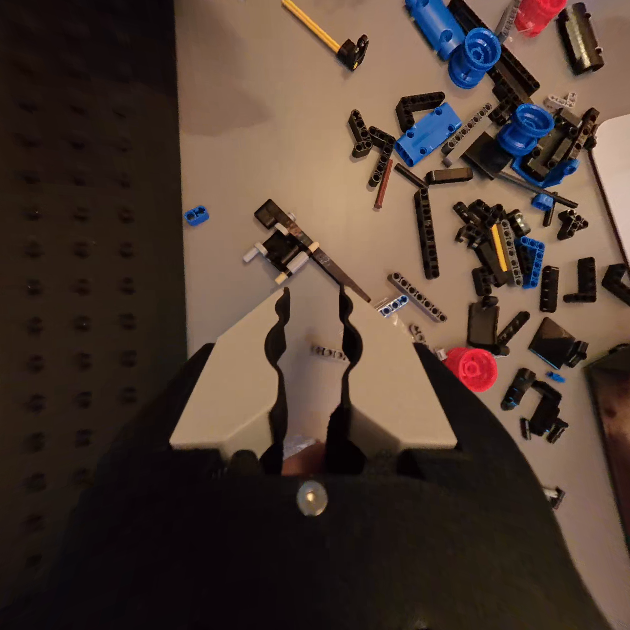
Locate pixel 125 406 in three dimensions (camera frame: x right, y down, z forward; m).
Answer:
(-0.110, 0.053, 0.153)

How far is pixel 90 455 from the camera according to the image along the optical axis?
149 mm

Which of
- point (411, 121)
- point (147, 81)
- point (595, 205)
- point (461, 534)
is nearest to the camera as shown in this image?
point (461, 534)

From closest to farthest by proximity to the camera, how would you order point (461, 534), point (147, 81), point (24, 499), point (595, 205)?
point (461, 534), point (24, 499), point (147, 81), point (595, 205)

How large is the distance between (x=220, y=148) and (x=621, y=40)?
1.274 ft

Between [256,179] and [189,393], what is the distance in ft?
0.552

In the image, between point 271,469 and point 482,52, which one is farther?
point 482,52

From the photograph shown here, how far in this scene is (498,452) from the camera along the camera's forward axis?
6.1 centimetres

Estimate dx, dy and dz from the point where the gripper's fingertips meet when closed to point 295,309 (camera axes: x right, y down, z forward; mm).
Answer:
(-15, 11, 39)

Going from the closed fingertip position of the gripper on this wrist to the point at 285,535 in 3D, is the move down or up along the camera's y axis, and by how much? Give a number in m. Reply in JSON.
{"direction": "down", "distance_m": 0.052}

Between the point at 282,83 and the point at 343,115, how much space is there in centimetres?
5.1

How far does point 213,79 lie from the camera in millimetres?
190

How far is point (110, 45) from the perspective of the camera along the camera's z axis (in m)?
0.162

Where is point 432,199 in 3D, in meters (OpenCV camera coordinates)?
(0.094, -0.093, 0.213)

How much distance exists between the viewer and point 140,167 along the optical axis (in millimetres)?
161

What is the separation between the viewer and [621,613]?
0.715ft

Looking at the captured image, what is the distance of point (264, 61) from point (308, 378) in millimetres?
236

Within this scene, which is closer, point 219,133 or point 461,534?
point 461,534

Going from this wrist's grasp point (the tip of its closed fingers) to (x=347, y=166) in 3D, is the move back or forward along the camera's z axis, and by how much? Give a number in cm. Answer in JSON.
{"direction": "forward", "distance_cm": 5.1}

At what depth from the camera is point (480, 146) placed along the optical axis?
0.215m

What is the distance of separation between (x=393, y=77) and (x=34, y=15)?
0.235 m

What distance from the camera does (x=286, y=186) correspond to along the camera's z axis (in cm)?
19.5

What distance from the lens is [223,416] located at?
0.223 ft

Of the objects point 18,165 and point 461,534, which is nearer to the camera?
point 461,534

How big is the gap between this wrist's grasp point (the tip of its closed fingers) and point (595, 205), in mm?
276

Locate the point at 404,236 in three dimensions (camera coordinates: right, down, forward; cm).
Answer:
(7.1, -6.2, 20.8)

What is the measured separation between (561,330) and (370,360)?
0.759 ft
